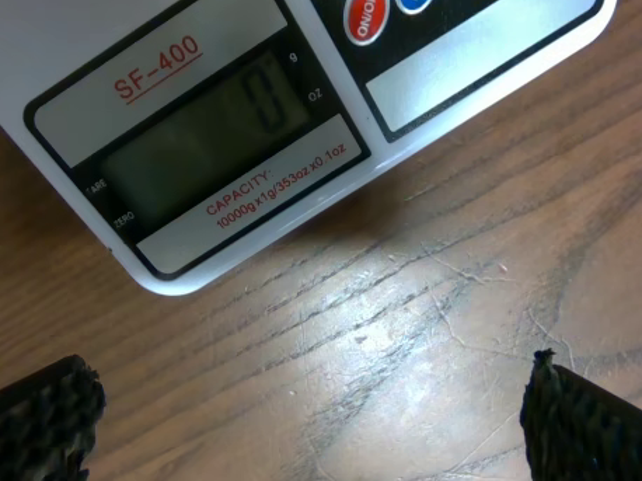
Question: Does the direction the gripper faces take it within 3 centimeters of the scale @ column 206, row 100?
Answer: No.

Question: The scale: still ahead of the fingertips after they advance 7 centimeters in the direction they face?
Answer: No.

